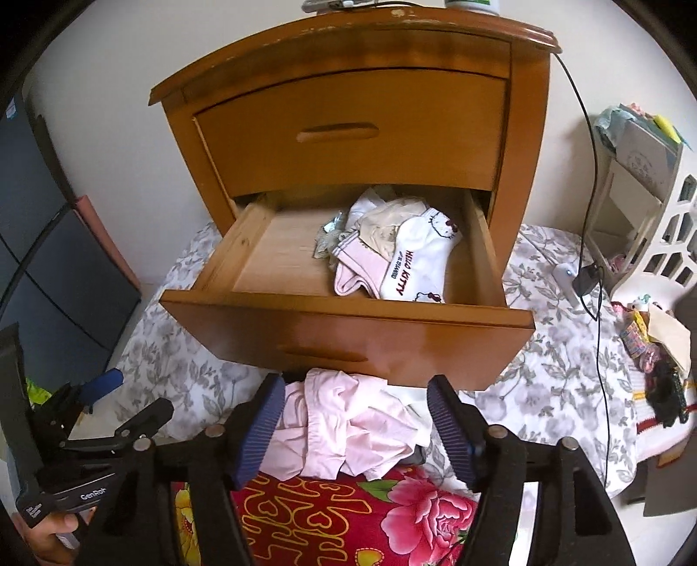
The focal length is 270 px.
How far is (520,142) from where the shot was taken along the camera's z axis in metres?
0.213

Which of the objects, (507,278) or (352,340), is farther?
(507,278)

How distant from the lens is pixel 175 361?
516 mm

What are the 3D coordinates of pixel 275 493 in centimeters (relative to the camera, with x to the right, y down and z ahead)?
(-7.8, 18.6, 21.0)

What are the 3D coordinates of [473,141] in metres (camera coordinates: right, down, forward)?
(0.135, -0.185, 0.238)

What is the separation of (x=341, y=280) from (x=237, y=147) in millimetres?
232

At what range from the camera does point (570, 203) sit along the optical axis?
0.546 meters

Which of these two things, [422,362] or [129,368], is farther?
[129,368]

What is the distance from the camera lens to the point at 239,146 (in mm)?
289

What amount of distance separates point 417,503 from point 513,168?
38.5cm

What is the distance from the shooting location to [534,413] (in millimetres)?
356

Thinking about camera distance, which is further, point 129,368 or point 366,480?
point 129,368

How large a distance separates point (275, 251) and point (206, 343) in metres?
0.182

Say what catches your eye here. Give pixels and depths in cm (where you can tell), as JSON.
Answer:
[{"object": "white rack", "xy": [645, 209]}, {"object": "white sock", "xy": [422, 251], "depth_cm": 35.9}, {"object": "hanging cable", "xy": [596, 167]}, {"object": "pink garment", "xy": [349, 431], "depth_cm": 26.5}]

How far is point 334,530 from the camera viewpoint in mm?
181

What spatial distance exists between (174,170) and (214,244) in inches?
14.54

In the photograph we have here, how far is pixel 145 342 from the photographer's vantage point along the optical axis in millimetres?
560

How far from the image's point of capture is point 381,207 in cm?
38.0
